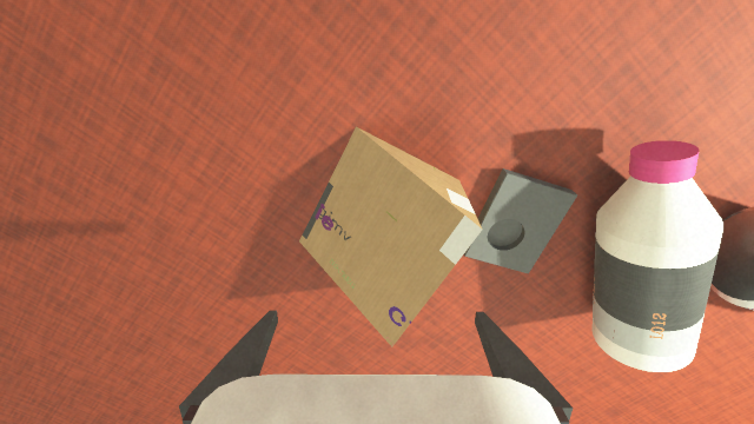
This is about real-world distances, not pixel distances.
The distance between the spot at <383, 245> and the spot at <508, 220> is 9 cm.
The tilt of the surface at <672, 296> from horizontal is 11 deg.
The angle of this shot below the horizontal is 62 deg.
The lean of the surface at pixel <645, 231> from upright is 39 deg.
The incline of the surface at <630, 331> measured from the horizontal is 44 deg.
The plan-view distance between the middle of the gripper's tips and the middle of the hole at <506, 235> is 9 cm.
